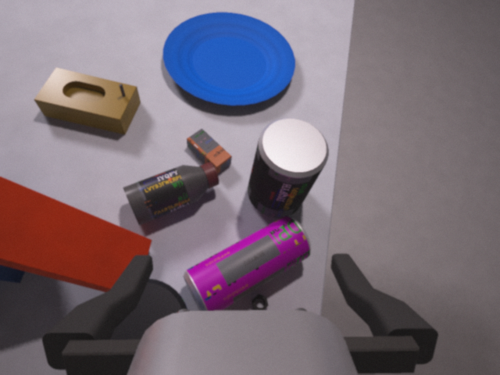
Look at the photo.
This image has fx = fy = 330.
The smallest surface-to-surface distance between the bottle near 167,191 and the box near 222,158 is 0.6 cm.
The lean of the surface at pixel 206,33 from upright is 69°.
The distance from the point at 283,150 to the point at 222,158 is 11.7 cm.
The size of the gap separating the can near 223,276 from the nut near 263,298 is 0.9 cm.
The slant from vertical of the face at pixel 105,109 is 90°.
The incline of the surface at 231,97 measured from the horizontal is 18°.
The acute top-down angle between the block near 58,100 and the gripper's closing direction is 12°.
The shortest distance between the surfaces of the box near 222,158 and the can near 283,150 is 3.5 cm.
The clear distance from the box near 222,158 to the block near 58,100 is 8.5 cm.
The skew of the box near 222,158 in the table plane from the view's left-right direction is 45°.
